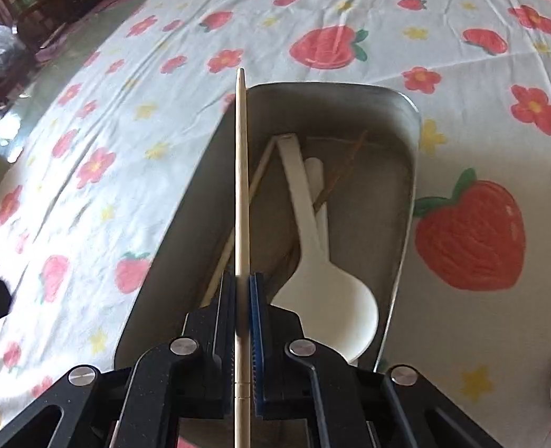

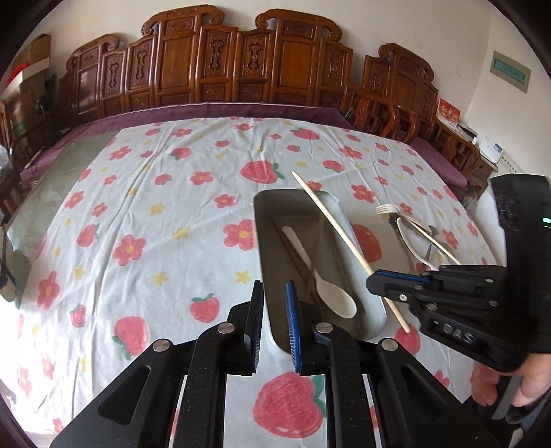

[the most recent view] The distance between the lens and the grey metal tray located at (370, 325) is 21 cm.
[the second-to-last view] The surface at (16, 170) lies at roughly 38 cm from the camera.
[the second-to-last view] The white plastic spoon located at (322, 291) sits 17 cm from the camera.
